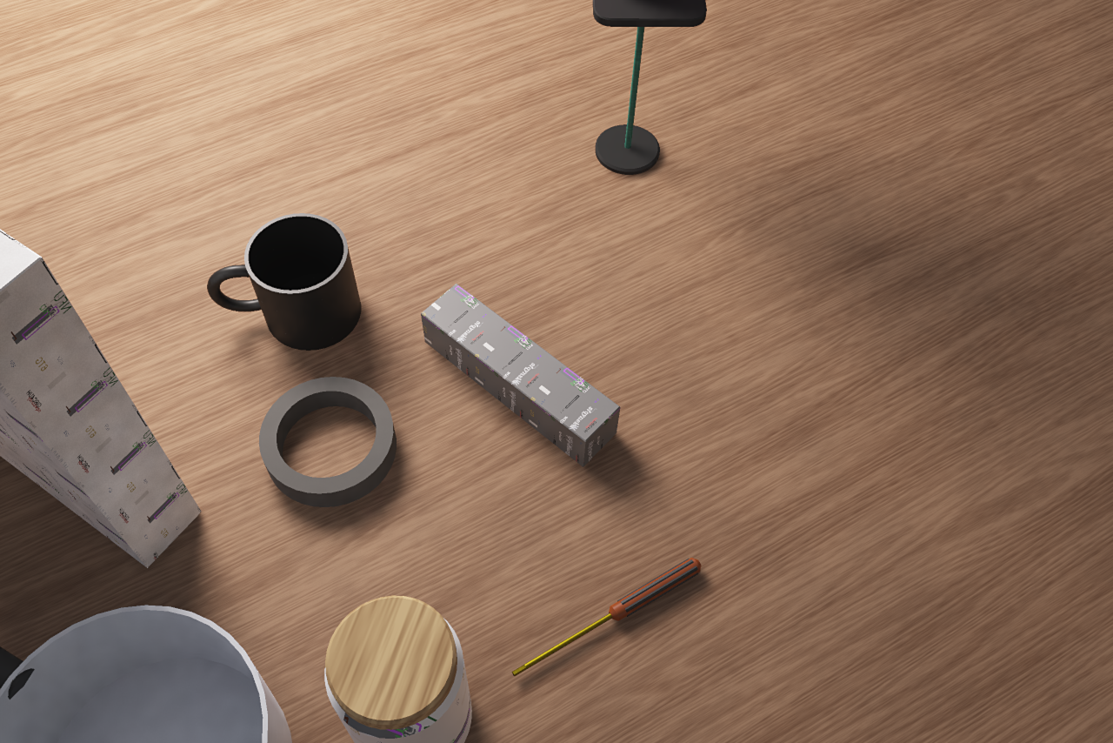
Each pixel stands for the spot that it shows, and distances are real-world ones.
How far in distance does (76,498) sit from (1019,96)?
93.7 centimetres

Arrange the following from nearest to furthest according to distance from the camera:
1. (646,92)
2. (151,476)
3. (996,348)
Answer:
(151,476) < (996,348) < (646,92)

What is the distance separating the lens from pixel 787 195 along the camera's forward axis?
977mm

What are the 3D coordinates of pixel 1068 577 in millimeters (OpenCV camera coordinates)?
(382, 153, 781)

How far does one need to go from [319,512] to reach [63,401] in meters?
0.238

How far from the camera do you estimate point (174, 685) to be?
0.720 meters

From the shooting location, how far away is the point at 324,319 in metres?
0.844

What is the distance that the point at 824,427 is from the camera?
0.845 m

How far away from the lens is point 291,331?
852 mm

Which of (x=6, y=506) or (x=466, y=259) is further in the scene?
(x=466, y=259)

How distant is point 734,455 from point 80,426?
0.473 metres

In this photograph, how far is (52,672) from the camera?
26.06 inches

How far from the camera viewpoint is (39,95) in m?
1.024

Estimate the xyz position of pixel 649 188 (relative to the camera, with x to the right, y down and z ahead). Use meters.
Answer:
(0.087, -0.171, 0.978)

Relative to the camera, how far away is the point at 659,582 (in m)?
0.758

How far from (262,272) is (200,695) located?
13.26 inches

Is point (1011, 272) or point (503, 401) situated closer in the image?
point (503, 401)
